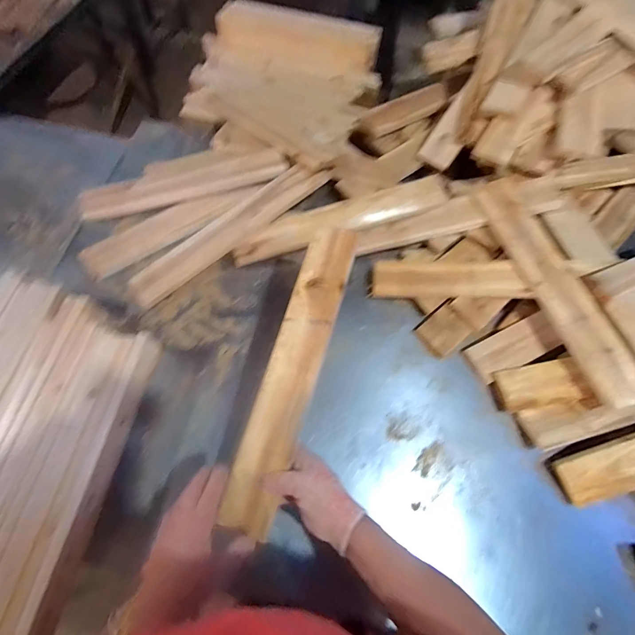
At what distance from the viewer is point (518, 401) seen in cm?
66.6

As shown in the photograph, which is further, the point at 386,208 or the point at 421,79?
the point at 421,79

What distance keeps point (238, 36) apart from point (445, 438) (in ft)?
4.462

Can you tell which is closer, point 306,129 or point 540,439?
point 540,439

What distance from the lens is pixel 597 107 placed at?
29.68 inches

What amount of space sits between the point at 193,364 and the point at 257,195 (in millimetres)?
417

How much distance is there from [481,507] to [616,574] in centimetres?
24.8

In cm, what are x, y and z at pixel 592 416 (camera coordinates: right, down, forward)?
(52.1, 18.8, 64.3)

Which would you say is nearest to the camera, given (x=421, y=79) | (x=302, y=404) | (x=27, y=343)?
(x=302, y=404)

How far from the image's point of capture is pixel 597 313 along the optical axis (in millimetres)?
660

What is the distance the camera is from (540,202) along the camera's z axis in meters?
0.763

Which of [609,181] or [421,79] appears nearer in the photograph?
[609,181]

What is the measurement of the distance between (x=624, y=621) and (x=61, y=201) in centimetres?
141.9

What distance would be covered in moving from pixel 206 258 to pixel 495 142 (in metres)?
0.716

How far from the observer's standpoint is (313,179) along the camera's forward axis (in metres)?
0.809

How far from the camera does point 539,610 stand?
570 mm

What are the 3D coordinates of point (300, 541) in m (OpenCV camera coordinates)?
(-0.029, 0.380, 0.574)

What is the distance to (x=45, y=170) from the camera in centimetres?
87.2

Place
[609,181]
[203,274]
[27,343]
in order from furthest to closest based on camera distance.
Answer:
[609,181], [203,274], [27,343]

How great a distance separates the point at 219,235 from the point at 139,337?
0.959 ft

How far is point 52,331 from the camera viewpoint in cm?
60.6

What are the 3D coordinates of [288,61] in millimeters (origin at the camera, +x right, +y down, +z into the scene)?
(-97, -869, 1150)

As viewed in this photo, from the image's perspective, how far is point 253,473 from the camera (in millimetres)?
486
